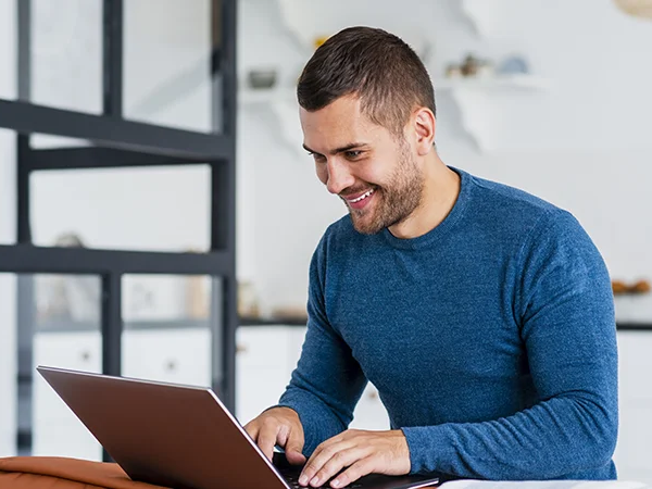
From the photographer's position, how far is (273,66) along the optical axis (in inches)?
217

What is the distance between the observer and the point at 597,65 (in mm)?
4914

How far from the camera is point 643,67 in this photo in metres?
4.84

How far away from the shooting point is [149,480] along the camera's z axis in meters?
1.40

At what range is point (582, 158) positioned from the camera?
497 cm

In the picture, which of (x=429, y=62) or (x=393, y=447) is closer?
(x=393, y=447)

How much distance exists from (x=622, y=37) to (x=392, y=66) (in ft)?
11.4

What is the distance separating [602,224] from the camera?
4911 mm

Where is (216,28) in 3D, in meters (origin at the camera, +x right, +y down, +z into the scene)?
(-0.29, -0.58, 3.14)

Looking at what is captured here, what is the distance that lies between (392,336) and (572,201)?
343cm

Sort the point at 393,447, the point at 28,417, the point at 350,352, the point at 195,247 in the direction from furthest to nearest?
the point at 195,247 → the point at 28,417 → the point at 350,352 → the point at 393,447

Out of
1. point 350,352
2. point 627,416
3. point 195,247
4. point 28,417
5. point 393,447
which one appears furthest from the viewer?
point 627,416

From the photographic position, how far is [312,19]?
5453mm

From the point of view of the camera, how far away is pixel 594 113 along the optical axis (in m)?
4.95

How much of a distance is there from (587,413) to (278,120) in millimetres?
4119

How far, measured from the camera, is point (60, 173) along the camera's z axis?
2.69 meters

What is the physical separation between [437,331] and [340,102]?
0.36 metres

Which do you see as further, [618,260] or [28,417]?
[618,260]

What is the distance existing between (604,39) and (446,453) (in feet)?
12.4

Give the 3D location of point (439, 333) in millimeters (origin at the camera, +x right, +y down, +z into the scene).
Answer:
(163, 127, 1670)

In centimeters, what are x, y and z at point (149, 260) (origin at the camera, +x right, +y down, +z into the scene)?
(-44, 4, 289)

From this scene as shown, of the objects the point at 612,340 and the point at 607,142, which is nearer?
the point at 612,340

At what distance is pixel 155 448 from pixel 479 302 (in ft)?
1.76
